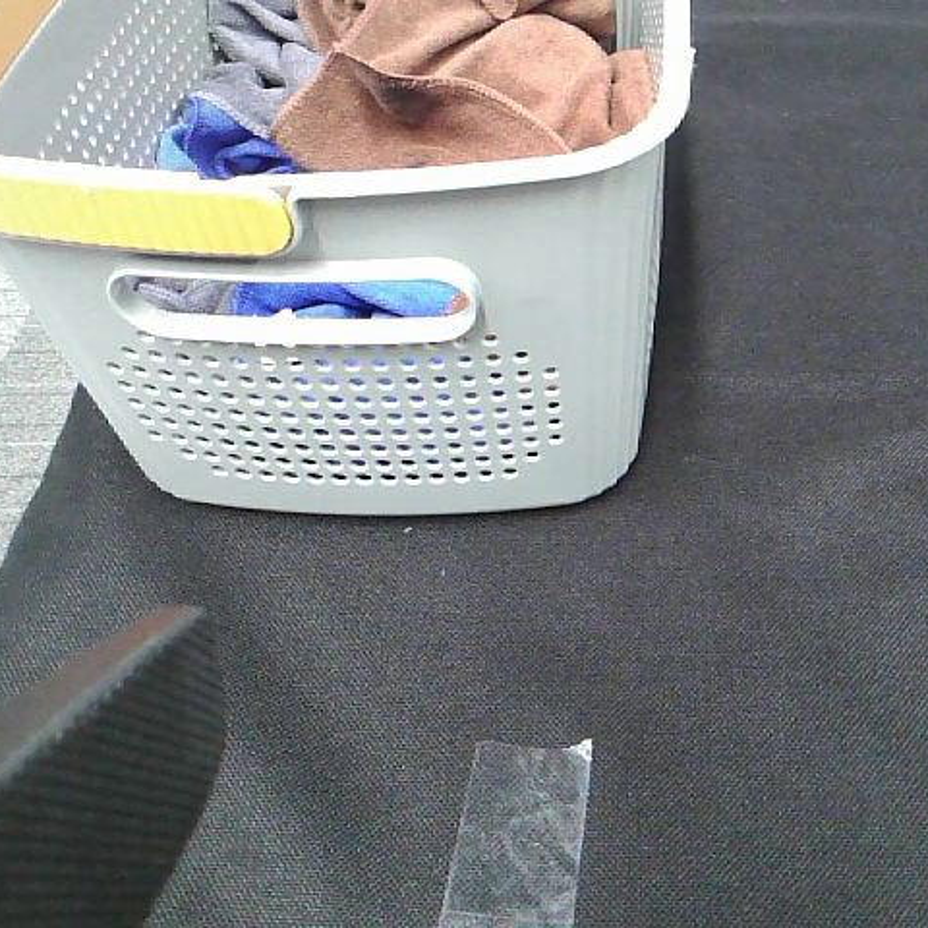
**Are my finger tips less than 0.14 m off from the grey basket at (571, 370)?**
no

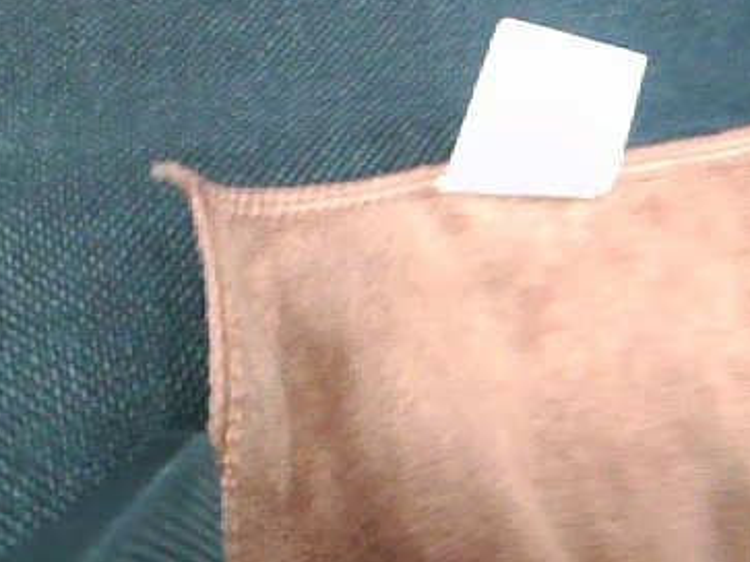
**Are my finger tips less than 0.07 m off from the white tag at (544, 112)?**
no

